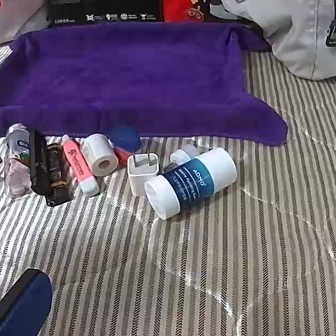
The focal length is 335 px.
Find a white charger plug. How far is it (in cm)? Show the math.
Location: (142, 174)
Opposite edges: (143, 153), (143, 196)
Size in pixels = 196 - 153 = 43 px
True size ≈ 3.9 cm
Depth = focal length × true size / size in pixels = 335 × 3.9 / 43 = 30.4 cm
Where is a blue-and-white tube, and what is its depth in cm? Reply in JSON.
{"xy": [191, 182], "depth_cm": 27.3}
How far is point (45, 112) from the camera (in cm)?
33.2
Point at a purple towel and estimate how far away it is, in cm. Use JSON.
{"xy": [123, 78], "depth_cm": 41.9}
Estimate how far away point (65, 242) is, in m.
0.27
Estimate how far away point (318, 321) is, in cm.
22.6
